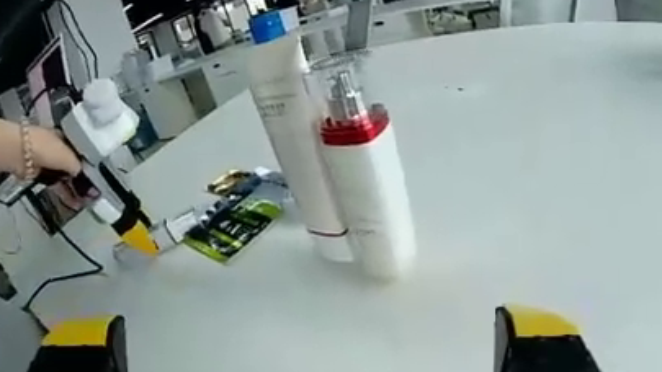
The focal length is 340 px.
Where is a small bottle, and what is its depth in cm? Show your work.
Position in the image: (365, 165)
Endpoints: (331, 176), (399, 158)
Apparent span = √((399 - 331)² + (176 - 158)²) = 70 px
True span ≈ 4.5 cm
Distance = focal length × true span / apparent span = 340 × 4.5 / 70 = 21.9 cm
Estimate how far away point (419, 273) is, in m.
0.244
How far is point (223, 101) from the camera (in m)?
3.243
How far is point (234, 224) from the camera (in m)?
0.391
